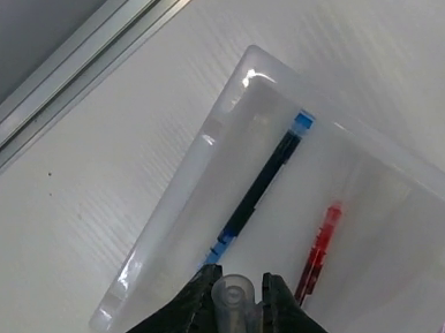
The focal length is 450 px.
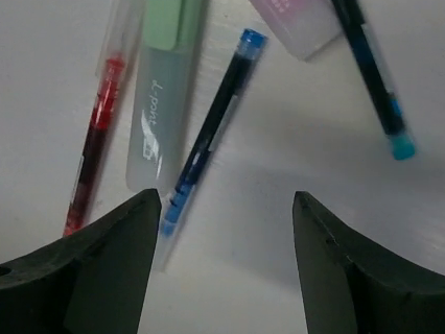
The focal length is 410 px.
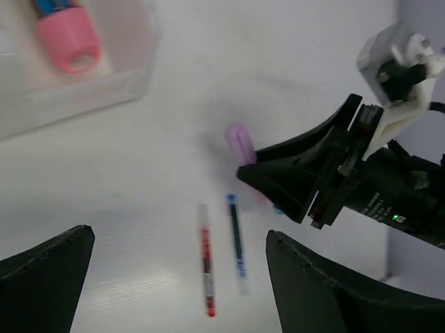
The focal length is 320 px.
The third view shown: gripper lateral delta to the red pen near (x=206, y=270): Right by 2.5 cm.
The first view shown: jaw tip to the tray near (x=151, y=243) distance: 5.9 cm.
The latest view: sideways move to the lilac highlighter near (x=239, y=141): Right by 5.4 cm.
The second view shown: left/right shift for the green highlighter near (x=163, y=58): Left by 2.8 cm.
